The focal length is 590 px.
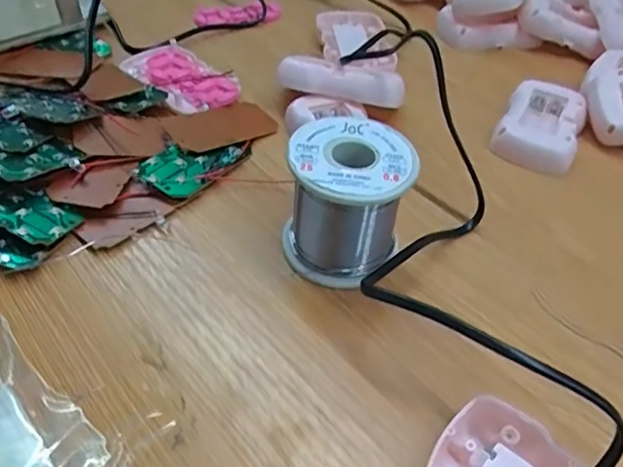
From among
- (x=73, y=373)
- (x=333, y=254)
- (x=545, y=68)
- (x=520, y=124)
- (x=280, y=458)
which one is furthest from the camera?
(x=545, y=68)

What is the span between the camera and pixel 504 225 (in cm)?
33.9

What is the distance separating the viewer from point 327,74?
389 millimetres

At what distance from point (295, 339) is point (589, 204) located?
0.21 m

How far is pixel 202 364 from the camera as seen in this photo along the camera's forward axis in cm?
26.7

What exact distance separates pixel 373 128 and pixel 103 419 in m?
0.18

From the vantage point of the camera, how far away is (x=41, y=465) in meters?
0.22

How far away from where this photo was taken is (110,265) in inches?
12.04

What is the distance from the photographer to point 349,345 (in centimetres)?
28.3

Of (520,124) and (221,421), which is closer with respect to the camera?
(221,421)

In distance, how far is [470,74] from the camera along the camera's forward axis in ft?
1.64

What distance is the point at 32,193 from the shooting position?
1.055ft

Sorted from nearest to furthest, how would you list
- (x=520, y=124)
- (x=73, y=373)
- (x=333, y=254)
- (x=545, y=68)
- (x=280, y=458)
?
1. (x=280, y=458)
2. (x=73, y=373)
3. (x=333, y=254)
4. (x=520, y=124)
5. (x=545, y=68)

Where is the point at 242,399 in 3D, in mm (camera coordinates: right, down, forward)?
(-30, 72, 252)

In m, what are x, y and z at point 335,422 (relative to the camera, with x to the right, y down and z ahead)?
(0.010, 0.081, 0.250)

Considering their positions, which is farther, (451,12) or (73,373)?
(451,12)

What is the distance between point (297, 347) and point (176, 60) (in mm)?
268

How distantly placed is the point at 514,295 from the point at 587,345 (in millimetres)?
42

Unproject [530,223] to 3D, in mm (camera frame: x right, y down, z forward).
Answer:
(128, -6, 342)

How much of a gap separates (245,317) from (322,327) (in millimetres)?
37

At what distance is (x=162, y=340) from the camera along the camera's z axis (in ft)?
0.89

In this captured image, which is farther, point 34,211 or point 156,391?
point 34,211

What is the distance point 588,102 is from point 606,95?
0.01m
